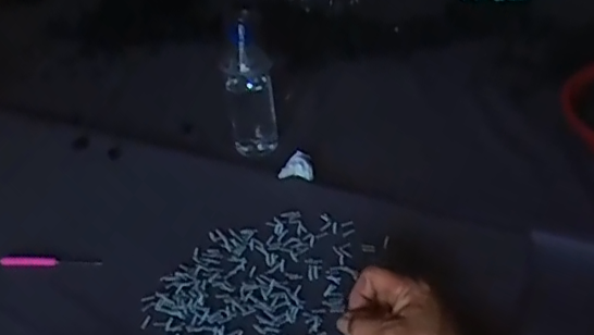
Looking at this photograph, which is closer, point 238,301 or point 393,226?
point 238,301

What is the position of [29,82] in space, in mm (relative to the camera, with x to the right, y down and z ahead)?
(-480, -153, 1129)

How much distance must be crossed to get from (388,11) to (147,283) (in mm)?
770

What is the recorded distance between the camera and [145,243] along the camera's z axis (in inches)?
26.72

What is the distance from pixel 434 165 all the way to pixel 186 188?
1.266ft

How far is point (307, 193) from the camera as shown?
735 mm

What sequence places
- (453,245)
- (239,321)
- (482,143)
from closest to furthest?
(239,321) → (453,245) → (482,143)

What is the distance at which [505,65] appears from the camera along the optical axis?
3.361ft

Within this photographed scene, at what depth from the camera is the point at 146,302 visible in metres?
0.600

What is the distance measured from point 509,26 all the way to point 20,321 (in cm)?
96.1

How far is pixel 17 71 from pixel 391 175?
2.345ft

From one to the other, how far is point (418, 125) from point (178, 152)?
1.180 feet

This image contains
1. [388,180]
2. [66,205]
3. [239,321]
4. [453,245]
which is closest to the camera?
[239,321]

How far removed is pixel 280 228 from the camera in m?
0.669

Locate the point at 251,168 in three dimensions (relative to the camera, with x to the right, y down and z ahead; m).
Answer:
(-0.056, 0.001, 0.774)

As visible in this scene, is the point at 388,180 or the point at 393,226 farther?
the point at 388,180

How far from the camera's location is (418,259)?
69.5cm

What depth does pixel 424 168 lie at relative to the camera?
0.953 metres

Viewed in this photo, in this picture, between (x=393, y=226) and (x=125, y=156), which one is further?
(x=125, y=156)

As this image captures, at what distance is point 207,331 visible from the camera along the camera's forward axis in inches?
22.03

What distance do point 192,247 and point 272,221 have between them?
0.090 meters

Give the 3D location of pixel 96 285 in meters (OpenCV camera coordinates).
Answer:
(-0.201, 0.118, 0.628)

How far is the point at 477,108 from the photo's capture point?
33.47 inches
